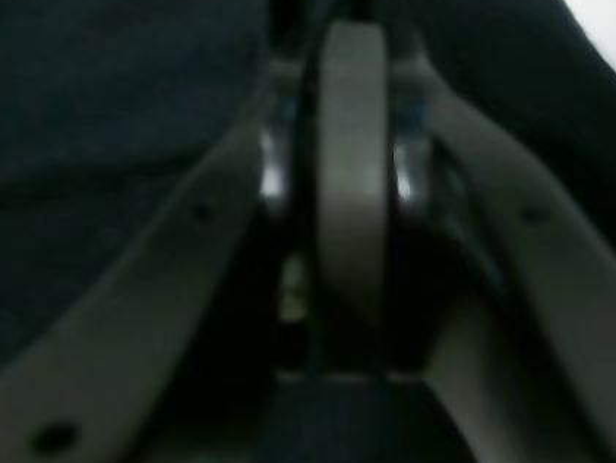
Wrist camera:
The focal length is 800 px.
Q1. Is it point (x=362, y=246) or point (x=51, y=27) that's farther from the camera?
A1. point (x=51, y=27)

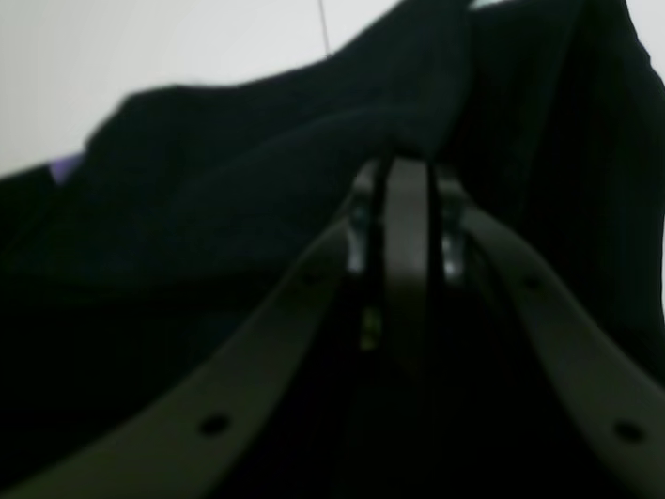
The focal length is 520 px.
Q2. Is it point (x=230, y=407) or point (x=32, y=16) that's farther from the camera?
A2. point (x=32, y=16)

